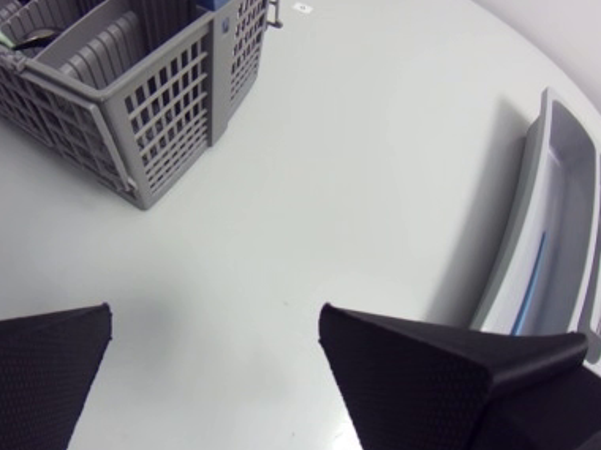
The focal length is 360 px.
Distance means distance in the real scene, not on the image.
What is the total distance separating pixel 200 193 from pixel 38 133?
113 millimetres

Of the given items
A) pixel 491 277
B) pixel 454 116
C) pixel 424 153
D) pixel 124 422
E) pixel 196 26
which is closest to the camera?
pixel 196 26

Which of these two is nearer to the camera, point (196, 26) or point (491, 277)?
point (196, 26)

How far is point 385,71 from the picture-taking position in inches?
12.29

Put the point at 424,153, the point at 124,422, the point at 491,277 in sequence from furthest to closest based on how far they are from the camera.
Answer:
the point at 424,153 > the point at 491,277 > the point at 124,422

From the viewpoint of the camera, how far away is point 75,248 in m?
0.195

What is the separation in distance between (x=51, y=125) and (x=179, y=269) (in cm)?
11.3

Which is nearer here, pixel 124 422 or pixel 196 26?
pixel 196 26

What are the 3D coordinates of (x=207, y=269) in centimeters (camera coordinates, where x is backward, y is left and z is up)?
(-21.2, 5.5, -2.7)

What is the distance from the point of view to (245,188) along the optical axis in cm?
23.6

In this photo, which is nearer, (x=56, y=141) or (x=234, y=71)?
(x=56, y=141)

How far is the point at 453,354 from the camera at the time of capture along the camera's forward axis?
0.182 ft

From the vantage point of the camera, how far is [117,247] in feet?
0.665

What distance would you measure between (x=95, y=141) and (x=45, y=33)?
61mm

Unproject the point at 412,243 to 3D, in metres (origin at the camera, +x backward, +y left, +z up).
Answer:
(-0.251, -0.081, -0.013)

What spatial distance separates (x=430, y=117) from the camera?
303 mm

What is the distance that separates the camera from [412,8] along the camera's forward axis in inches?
14.84

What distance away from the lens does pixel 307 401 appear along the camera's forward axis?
0.647 feet

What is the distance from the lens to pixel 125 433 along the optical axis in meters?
0.165

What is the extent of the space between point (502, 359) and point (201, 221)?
7.82 inches

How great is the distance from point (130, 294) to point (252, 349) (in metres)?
0.080

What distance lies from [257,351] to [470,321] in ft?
0.518

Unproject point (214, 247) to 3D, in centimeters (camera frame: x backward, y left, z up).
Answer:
(-21.8, 5.3, -1.4)
